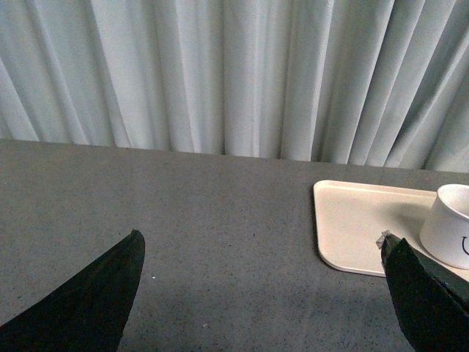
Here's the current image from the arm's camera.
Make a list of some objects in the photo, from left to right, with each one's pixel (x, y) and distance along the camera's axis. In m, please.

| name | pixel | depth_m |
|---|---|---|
| beige tray | [351, 217] | 0.498 |
| gray curtain | [385, 83] | 0.540 |
| white ceramic mug | [445, 233] | 0.385 |

